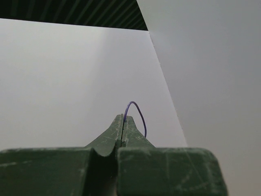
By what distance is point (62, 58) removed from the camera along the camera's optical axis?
0.40 m

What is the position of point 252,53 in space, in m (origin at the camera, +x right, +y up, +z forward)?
(0.284, 0.109, 0.369)

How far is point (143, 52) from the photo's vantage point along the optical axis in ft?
1.82

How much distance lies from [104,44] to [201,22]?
283 mm

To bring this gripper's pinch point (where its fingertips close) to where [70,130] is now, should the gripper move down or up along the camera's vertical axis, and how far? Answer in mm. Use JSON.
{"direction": "down", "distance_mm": 52}

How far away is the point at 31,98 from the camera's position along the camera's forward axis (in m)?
0.34

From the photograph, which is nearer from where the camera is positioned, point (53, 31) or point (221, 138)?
point (53, 31)

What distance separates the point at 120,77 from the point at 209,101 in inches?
11.21

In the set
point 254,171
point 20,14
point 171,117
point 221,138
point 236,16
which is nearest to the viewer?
point 236,16

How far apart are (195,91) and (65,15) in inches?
74.86

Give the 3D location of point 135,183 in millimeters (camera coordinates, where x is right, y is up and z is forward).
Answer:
(1, -16, 30)

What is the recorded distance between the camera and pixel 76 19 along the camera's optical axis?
6.359 feet

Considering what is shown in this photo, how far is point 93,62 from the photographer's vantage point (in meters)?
0.44

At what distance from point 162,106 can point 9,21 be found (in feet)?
1.53

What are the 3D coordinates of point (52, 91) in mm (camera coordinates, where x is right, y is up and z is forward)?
(-184, 21, 368)

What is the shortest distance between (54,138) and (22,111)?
8.5 cm

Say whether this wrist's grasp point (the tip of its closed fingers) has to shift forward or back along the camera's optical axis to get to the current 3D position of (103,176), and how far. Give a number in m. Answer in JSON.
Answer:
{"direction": "back", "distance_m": 0.095}

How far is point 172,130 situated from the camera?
1.810ft

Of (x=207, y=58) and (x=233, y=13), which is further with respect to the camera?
(x=207, y=58)

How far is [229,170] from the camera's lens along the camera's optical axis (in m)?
0.49

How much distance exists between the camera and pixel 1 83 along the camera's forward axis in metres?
0.32

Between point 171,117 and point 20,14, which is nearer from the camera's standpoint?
point 171,117

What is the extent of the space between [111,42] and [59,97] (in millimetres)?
239

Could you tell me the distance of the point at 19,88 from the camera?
33.6cm

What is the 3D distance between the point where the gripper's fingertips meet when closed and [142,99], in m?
0.35

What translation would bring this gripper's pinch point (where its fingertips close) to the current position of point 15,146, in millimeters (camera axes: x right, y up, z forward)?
(-219, -73, 155)

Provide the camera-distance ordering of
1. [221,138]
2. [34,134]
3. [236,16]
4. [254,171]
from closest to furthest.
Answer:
[34,134] < [236,16] < [254,171] < [221,138]
